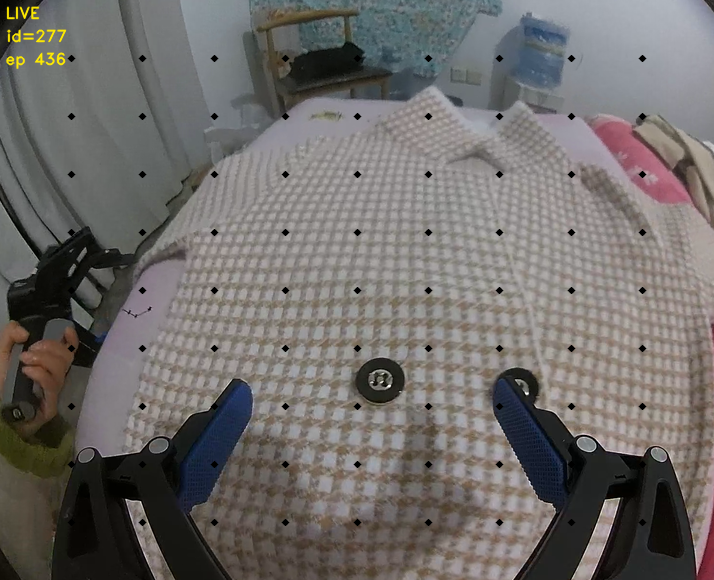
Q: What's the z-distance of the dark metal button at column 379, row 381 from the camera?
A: It's about 16.0 cm away.
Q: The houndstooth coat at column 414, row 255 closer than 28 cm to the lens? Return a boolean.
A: true
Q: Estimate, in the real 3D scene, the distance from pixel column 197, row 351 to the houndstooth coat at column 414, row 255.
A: ~17.1 cm
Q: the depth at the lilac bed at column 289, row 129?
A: The depth is 43.2 cm.
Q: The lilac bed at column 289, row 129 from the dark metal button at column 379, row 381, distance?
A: Straight line: 43.4 cm.
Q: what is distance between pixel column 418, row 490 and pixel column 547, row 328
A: About 13.1 cm apart.
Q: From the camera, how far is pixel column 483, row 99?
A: I'd estimate 135.1 cm.
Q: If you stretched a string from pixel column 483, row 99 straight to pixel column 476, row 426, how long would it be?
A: Straight line: 181.1 cm.
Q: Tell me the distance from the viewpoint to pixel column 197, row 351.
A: That's 18.6 cm.
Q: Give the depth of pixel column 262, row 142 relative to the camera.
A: The camera is 41.7 cm from pixel column 262, row 142.
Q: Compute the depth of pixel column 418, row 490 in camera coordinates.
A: 12.0 cm, roughly.
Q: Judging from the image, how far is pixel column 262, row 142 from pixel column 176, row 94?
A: Close to 117.0 cm.
